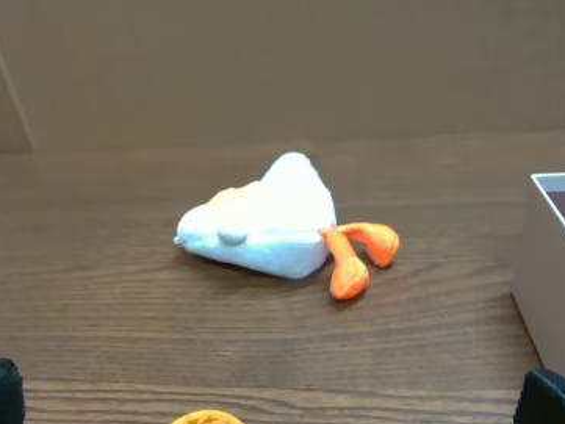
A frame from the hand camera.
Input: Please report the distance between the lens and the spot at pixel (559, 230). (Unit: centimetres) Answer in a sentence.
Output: The depth is 26.9 centimetres.
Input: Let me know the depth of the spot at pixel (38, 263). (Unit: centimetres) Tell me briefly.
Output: About 43.9 centimetres from the camera.
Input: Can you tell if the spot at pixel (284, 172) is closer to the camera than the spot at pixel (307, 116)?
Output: Yep
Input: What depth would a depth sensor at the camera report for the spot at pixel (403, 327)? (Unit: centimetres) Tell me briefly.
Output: Looks like 33.5 centimetres.
